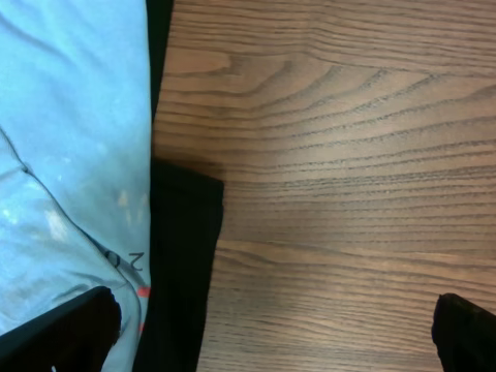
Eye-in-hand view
- Need to align with the light blue garment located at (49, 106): what's my horizontal and vertical correction?
[a] 14.0 centimeters left, then 2.6 centimeters up [b] 14.0 centimeters right, then 2.6 centimeters up [c] 14.0 centimeters right, then 2.6 centimeters down [d] 14.0 centimeters left, then 2.6 centimeters down
- a
- What advance is still needed to bring the fingertips level with the light blue garment?
[a] 13.5 centimeters [b] 8.8 centimeters [c] 5.8 centimeters
- a
